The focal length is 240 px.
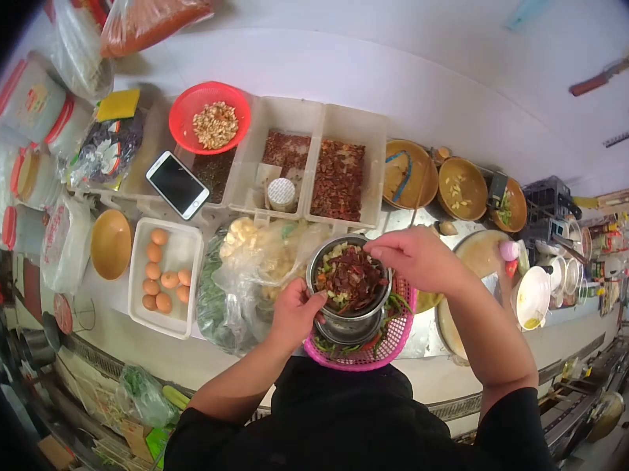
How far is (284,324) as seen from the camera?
13.77 inches

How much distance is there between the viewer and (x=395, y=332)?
534mm

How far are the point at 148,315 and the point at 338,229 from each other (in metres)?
0.526

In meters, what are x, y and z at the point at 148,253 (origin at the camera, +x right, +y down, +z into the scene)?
(-0.442, 0.048, 0.531)

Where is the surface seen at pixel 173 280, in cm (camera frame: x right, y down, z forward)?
(-35.5, 11.1, 52.6)

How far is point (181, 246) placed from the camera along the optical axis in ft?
1.894

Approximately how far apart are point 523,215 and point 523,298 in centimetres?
29.7

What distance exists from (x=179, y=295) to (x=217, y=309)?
0.606ft

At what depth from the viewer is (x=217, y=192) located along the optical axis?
20.75 inches

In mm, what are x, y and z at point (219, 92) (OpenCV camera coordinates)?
(-222, -320, 448)

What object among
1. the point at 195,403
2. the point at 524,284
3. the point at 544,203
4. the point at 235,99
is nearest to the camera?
the point at 195,403

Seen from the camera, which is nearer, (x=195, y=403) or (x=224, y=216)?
(x=195, y=403)

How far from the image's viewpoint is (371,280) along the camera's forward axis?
1.348 feet

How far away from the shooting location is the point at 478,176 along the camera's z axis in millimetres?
609

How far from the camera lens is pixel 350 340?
485 millimetres

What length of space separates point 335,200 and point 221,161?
29.9 centimetres

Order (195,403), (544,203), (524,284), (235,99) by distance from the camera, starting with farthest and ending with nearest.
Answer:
(524,284) → (544,203) → (235,99) → (195,403)

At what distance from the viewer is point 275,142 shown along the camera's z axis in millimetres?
614

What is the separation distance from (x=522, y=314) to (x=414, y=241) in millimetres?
761

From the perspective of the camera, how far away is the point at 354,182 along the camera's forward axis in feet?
2.041

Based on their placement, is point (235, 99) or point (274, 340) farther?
point (235, 99)

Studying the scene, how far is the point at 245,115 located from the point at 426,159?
18.48 inches

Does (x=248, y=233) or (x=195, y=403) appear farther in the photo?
(x=248, y=233)
